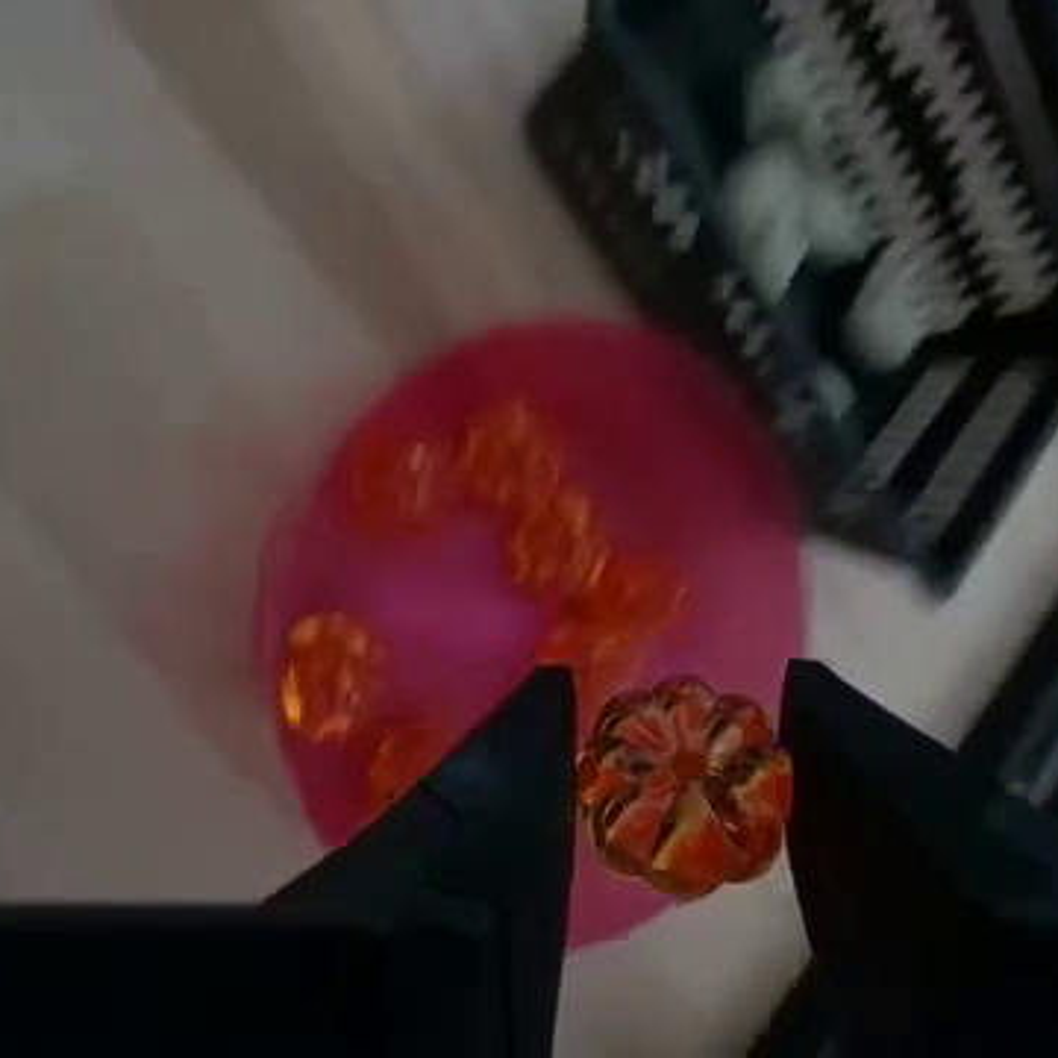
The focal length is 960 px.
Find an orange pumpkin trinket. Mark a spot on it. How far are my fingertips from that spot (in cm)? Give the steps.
Where the fingertips would meet: at (679, 699), depth ≈ 10.9 cm
Orange pumpkin trinket: at (683, 780), depth ≈ 9.4 cm
Forward = object depth − fingertip depth = 9.4 − 10.9 = -1.5 cm
Right of the fingertips ≈ -0.1 cm
Down from the fingertips ≈ 0.5 cm
Total distance = √(forward² + right² + down²) = √((-1.5)² + (-0.1)² + 0.5²) = 1.6 cm
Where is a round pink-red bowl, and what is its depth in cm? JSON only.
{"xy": [521, 589], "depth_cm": 21.7}
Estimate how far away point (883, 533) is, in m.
0.238
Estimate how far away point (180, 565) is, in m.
0.181
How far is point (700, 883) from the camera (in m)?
0.093
